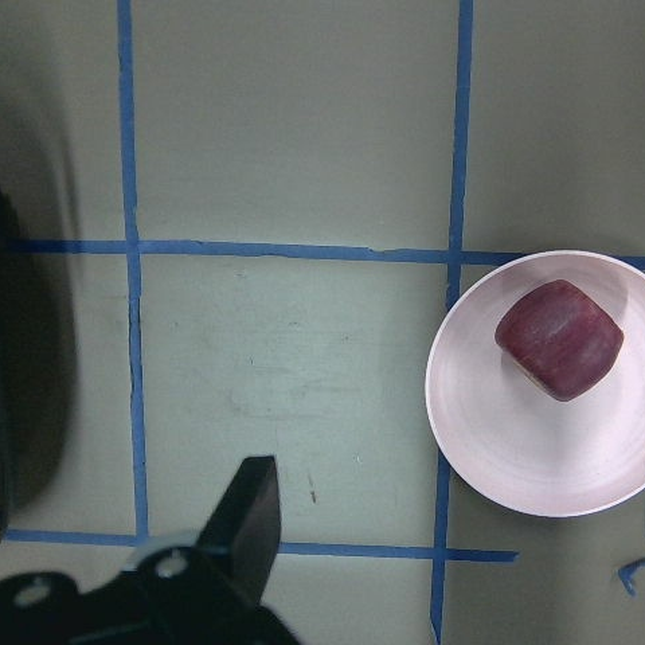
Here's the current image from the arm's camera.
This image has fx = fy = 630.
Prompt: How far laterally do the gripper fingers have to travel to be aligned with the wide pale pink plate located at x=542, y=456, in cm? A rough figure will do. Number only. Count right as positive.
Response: 8

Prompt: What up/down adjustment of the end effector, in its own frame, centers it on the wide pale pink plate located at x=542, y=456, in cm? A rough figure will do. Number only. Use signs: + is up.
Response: -13

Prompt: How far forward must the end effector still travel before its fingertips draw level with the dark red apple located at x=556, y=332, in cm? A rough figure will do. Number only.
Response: 25

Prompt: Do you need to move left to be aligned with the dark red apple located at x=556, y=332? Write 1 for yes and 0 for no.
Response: 0

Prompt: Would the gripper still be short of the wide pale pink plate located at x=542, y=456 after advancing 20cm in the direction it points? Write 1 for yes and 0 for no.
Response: 1

